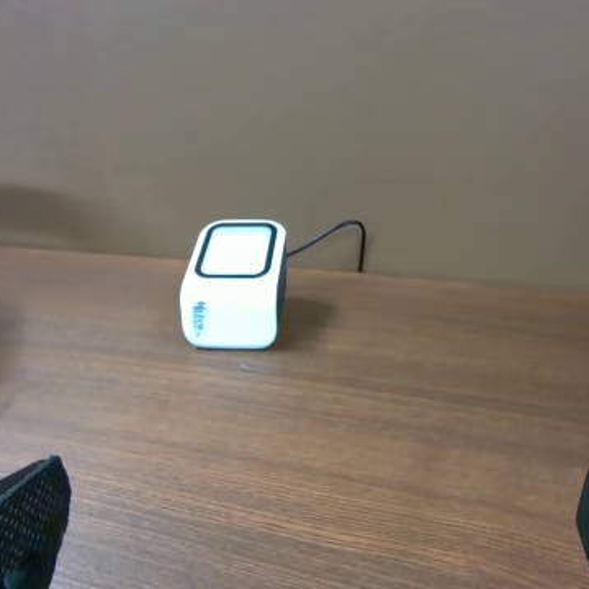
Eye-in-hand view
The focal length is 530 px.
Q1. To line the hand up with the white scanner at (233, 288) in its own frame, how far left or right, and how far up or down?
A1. Shift 84 mm to the left and 124 mm down.

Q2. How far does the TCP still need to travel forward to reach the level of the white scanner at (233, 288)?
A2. Approx. 364 mm.

